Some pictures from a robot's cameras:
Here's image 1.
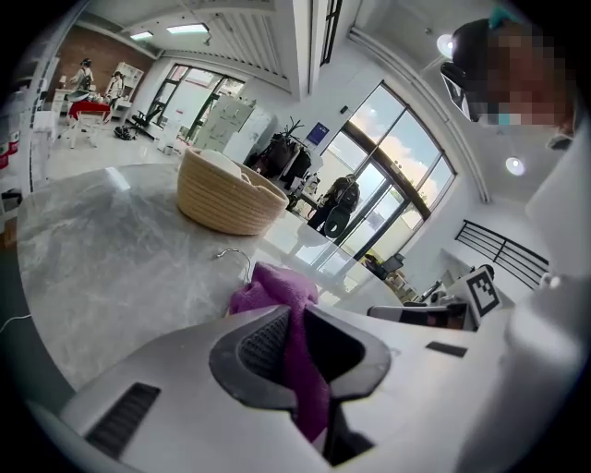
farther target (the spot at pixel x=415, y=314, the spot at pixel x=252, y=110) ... spot at pixel x=252, y=110
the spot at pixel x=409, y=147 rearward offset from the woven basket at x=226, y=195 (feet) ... 8.1
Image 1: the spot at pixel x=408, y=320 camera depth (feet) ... 0.4
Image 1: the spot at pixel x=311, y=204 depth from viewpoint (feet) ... 7.7
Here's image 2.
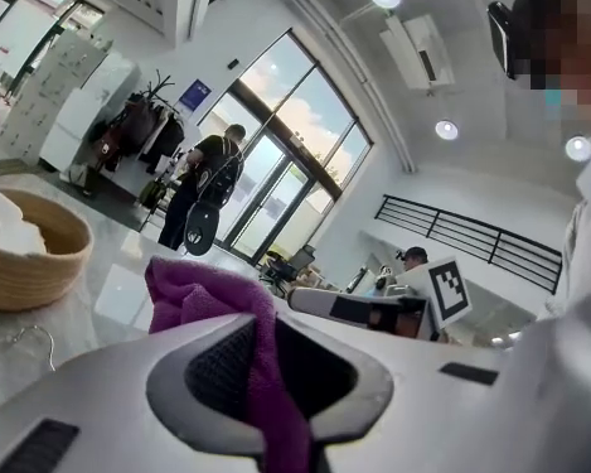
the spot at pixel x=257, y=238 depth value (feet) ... 13.0
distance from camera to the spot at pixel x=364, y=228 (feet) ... 17.6
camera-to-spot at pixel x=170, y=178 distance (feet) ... 6.0
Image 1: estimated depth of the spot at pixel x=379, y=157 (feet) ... 9.3
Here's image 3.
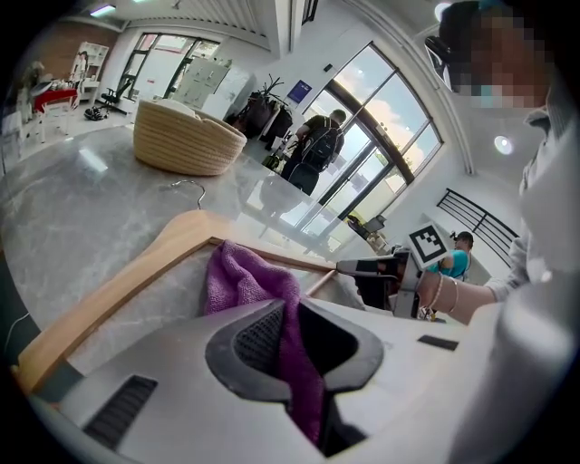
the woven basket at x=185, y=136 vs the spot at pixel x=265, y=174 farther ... spot at pixel x=265, y=174
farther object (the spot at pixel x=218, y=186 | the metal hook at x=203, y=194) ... spot at pixel x=218, y=186
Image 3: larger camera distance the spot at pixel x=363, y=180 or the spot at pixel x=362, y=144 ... spot at pixel x=363, y=180
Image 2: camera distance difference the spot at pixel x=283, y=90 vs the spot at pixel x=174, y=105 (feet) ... 3.5
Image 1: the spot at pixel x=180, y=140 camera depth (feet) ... 8.5
